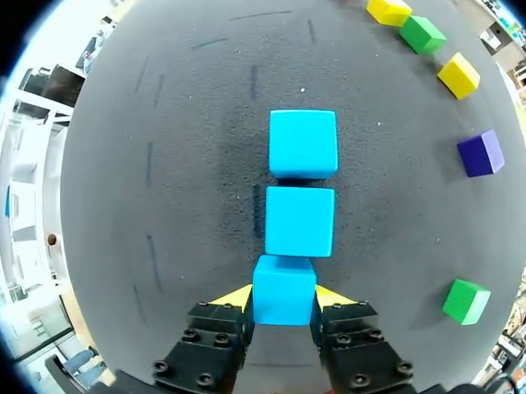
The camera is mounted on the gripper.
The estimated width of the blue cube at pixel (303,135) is 1.2 inches.
